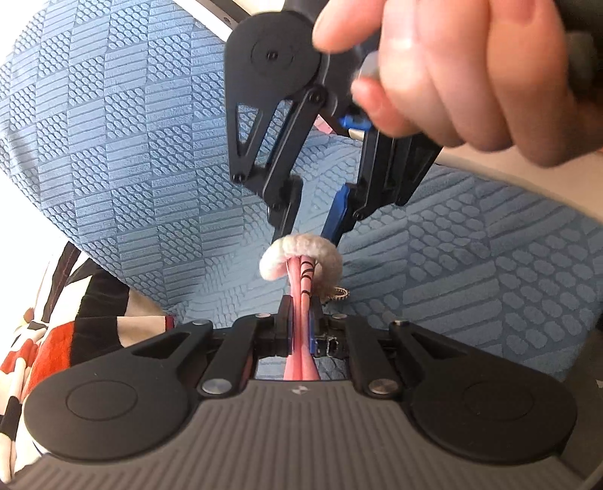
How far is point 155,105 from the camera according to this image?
0.320 meters

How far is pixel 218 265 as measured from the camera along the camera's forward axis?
413mm

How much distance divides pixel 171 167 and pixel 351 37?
35.2cm

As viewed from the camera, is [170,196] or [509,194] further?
[170,196]

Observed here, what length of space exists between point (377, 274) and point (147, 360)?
6.92 inches

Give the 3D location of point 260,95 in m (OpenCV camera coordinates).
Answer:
(-0.018, -0.065, 0.118)

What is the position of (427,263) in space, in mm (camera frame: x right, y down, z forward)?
(88, 19, 180)

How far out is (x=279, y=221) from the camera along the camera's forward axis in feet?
0.593

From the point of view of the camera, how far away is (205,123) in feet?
1.157

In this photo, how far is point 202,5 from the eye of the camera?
0.909 feet

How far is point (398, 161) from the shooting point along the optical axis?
138 millimetres

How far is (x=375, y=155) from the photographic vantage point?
0.132 m

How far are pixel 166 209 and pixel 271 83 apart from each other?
32.3 centimetres

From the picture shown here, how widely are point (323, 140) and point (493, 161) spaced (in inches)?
9.98

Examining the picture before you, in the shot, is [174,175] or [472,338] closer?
[472,338]

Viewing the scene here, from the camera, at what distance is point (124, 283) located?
15.07 inches

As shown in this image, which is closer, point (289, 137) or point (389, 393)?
point (389, 393)

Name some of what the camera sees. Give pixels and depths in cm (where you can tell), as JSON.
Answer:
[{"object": "pink pouch", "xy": [302, 287], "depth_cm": 13.3}, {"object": "small gold ring", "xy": [338, 292]}, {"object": "blue cushion", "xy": [132, 158], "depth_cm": 33.4}]
